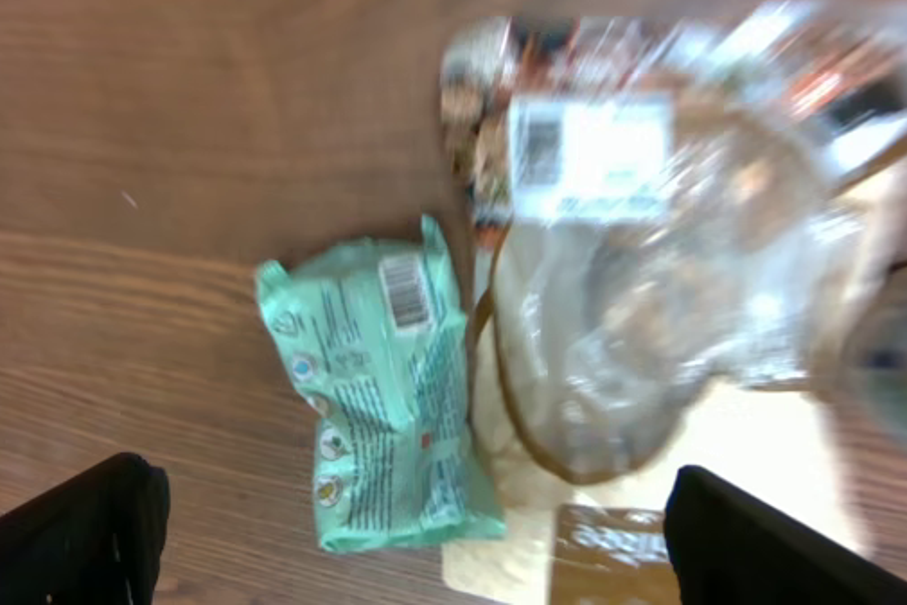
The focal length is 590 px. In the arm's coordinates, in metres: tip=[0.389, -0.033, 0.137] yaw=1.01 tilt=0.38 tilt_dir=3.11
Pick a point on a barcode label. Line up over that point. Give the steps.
Barcode label: pixel (401, 270)
Spot straight below the gripper: (475, 329)
Gap right in the picture ≈ -0.027 m
Gap up in the picture ≈ 0.023 m
Picture right, in the arm's axes = (cos(yaw), sin(yaw)) = (cos(1.01), sin(1.01)) = (0.532, 0.847)
Picture up, in the arm's axes = (-sin(yaw), cos(yaw)) = (-0.847, 0.532)
Move = gap right × picture right + gap up × picture up = -0.027 × (0.532, 0.847) + 0.023 × (-0.847, 0.532) = (-0.034, -0.011) m
New position = tip + move = (0.389, -0.033) + (-0.034, -0.011) = (0.355, -0.044) m
Distance to move = √((-0.034)² + (-0.011)²) = 0.036 m
Already lined up (within 0.02 m)? 0.036 ≥ 0.02, so no
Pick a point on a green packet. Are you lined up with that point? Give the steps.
Green packet: pixel (365, 320)
Spot straight below the gripper: (475, 329)
Gap right in the picture ≈ -0.040 m
Gap up in the picture ≈ 0.004 m
Picture right, in the arm's axes = (cos(yaw), sin(yaw)) = (cos(1.01), sin(1.01)) = (0.532, 0.847)
Picture up, in the arm's axes = (-sin(yaw), cos(yaw)) = (-0.847, 0.532)
Move = gap right × picture right + gap up × picture up = -0.040 × (0.532, 0.847) + 0.004 × (-0.847, 0.532) = (-0.025, -0.032) m
New position = tip + move = (0.389, -0.033) + (-0.025, -0.032) = (0.364, -0.065) m
Distance to move = √((-0.025)² + (-0.032)²) = 0.041 m
Lined up (within 0.02 m)? 0.041 ≥ 0.02, so no
